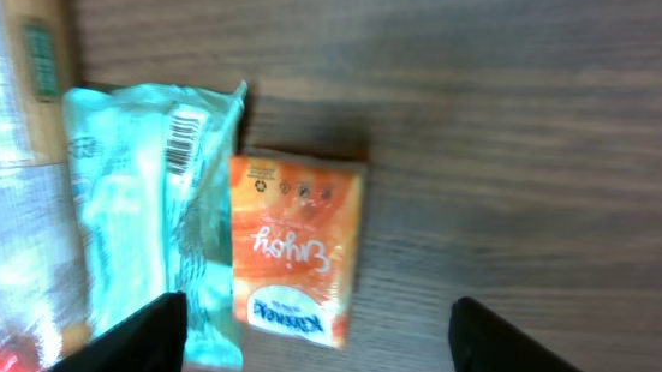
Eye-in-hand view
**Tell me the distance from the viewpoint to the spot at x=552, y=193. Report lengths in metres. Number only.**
0.157

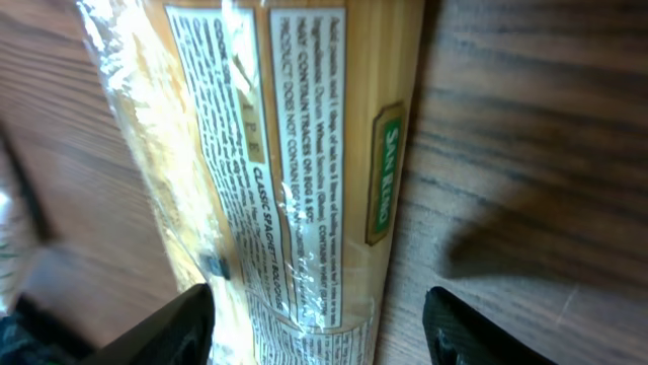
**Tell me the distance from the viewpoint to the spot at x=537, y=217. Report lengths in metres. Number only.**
0.082

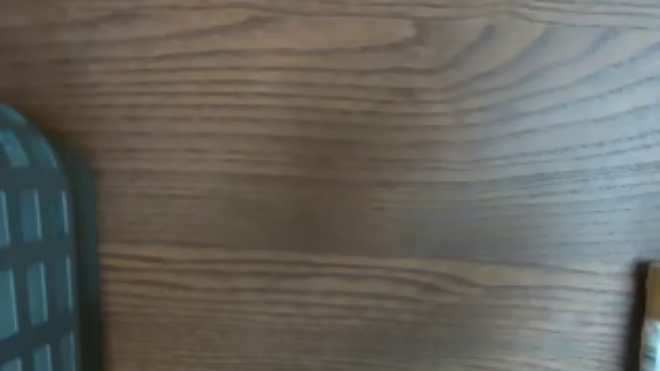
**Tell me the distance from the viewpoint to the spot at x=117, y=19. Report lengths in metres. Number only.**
0.397

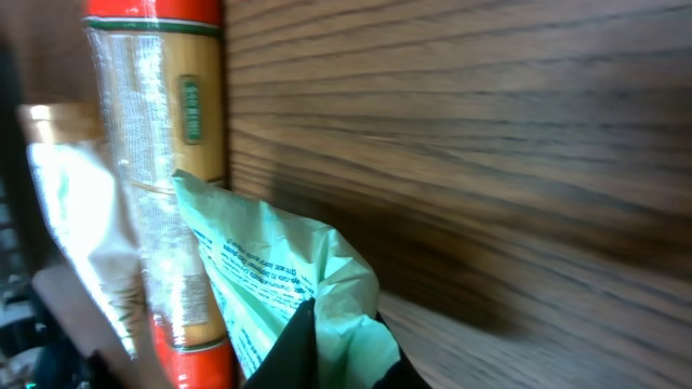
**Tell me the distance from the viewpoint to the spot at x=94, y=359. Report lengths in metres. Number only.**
0.511

